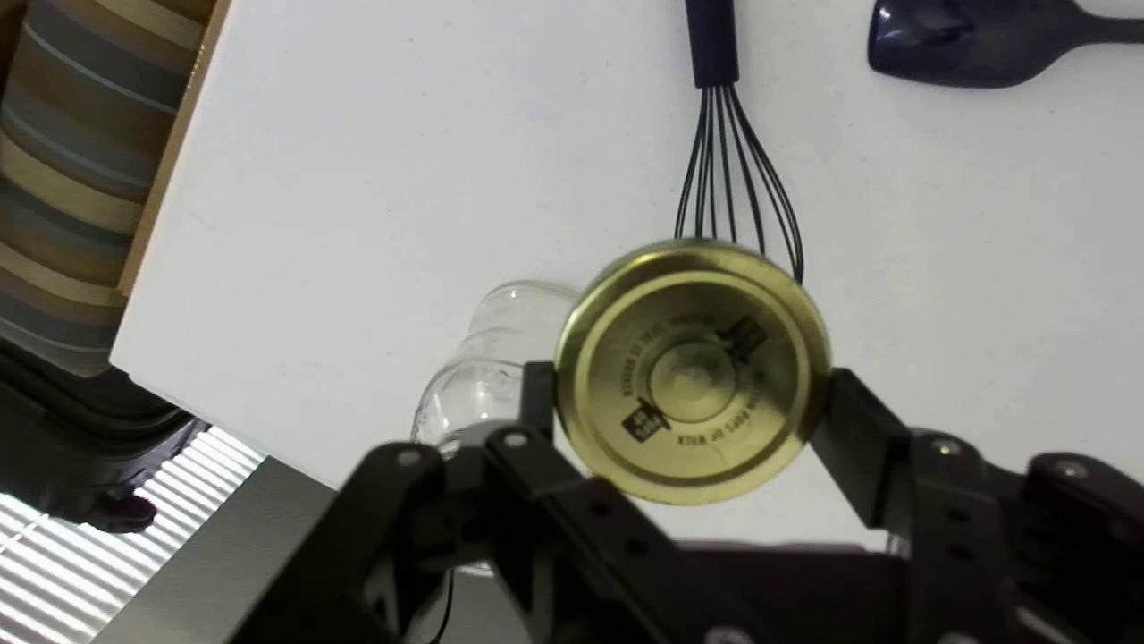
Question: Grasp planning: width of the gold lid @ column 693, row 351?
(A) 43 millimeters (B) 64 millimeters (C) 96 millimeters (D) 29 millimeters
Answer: (B) 64 millimeters

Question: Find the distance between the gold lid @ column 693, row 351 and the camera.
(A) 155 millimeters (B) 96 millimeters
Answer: (A) 155 millimeters

